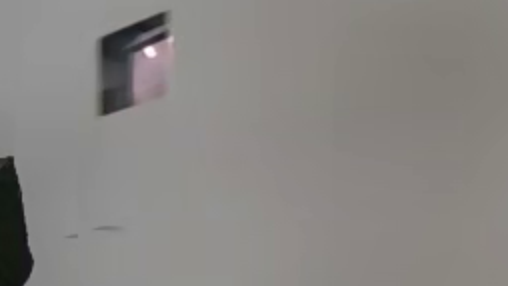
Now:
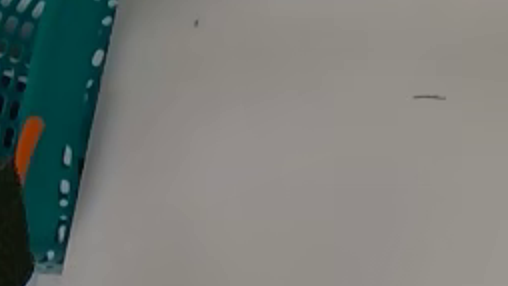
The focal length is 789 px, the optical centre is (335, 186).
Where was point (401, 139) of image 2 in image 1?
[88, 272]
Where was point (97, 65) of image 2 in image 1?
out of view
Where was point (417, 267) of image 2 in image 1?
out of view
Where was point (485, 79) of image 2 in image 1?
[152, 209]
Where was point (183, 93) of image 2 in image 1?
out of view
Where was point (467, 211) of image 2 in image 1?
out of view
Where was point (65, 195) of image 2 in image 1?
out of view
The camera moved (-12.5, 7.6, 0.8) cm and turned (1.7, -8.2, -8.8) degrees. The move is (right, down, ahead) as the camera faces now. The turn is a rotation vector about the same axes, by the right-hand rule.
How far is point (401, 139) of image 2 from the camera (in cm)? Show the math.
Match in image 1: (88, 272)
Lens distortion: small
Corrected for the turn = (88, 272) rotated by (-1.7, 8.2, 8.8) degrees = (195, 263)
Shift in x = 195 - 401 = -206 px
Pixels from centre = 195 - 335 = -140 px
Depth = (focal length × move right - pixels from centre × move ahead) / shift = (789 × (-12.5) - (-140) × 0.8) / (-206) = (-9862.5 - (-112)) / (-206) = -9750.5 / (-206) = 47.3 cm
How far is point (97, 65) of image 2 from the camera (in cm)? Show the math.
Match in image 1: out of view, so can't triangulate
Estimated depth ≈ 73.1 cm
